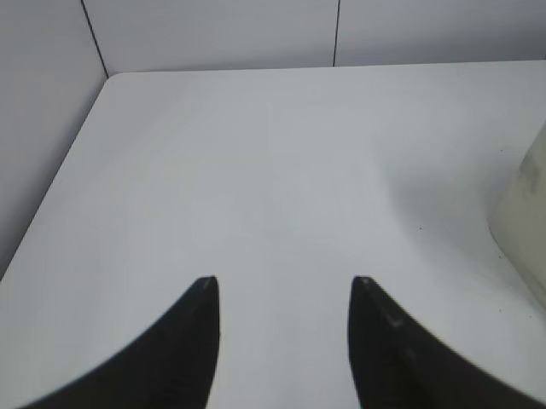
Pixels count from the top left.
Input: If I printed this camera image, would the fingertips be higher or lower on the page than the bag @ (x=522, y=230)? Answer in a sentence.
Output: In the camera image, the fingertips appear lower than the bag @ (x=522, y=230).
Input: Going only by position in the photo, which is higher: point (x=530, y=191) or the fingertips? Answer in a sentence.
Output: In the photo, point (x=530, y=191) appears higher than the fingertips.
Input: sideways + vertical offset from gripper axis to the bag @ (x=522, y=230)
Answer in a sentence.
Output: Move the gripper 8.7 inches right and 3.8 inches down.
